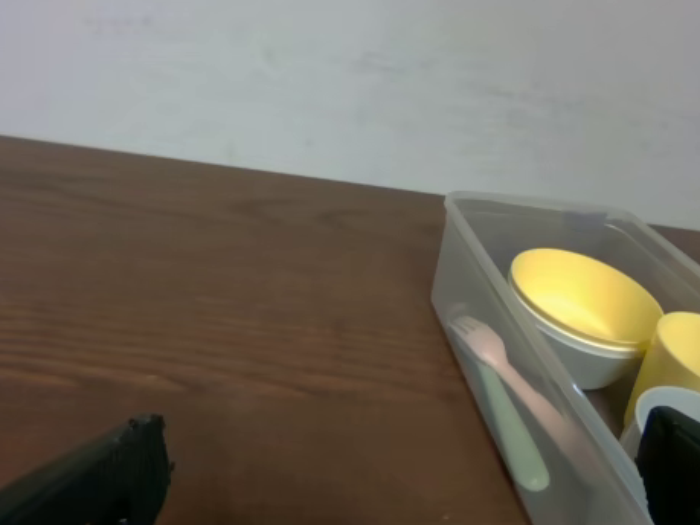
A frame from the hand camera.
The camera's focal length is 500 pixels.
On which side, left or right, of the fingers is the utensil located at (528, 467)? Answer: The lateral correction needed for the utensil located at (528, 467) is to the right.
In the approach direction, what's the distance between the fingertips and the yellow bowl located at (578, 292)? In millimeters, please. Answer: In the gripper's forward direction, the gap from the tips to the yellow bowl located at (578, 292) measures 298 mm.
Need to know: does aligning with the yellow bowl located at (578, 292) require a leftward move of the jaws? (yes/no) Answer: no
Looking at the wrist feed, should the fingers be moved up or down to point at the utensil located at (528, 467)? Answer: Pointing the TCP at the utensil located at (528, 467) means moving it in the image down.
How much farther forward along the gripper's axis is the utensil located at (528, 467) than the fingertips? In millimeters, please. Answer: The approach depth from the fingertips to the utensil located at (528, 467) is about 143 mm.
